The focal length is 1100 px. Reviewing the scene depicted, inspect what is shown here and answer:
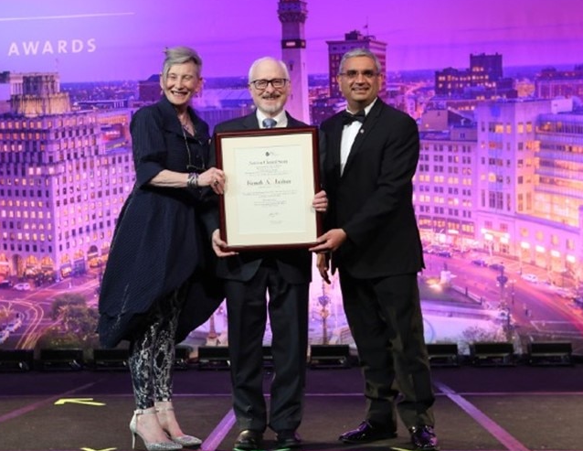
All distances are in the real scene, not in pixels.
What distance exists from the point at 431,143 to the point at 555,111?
988 mm

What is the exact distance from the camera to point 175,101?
454 cm

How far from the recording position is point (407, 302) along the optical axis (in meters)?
4.62

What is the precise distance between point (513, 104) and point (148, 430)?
4918mm

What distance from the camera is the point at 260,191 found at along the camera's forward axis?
4.45 m

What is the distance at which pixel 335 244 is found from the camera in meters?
4.47

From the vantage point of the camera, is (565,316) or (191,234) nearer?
(191,234)

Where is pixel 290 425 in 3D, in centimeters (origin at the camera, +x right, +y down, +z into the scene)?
(-1, 83, 455)

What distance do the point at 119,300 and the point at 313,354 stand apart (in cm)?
349

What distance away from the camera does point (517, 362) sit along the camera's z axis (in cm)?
799

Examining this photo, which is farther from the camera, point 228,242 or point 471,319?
point 471,319

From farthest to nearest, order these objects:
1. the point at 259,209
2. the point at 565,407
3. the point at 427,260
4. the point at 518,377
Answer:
the point at 427,260
the point at 518,377
the point at 565,407
the point at 259,209

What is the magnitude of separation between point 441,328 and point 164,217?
14.1ft

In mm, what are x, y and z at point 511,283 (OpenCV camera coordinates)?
(1692, 443, 8488)

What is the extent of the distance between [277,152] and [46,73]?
170 inches

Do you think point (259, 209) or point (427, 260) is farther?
point (427, 260)

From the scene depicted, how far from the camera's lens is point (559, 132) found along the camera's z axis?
28.3 feet

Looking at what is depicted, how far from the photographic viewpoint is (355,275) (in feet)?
15.1

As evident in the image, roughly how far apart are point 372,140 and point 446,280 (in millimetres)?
4110

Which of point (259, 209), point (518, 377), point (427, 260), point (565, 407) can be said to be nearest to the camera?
point (259, 209)

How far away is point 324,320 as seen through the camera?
8725 mm

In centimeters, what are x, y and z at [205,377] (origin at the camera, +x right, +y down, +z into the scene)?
(-58, 102, 736)

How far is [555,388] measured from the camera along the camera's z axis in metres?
6.59
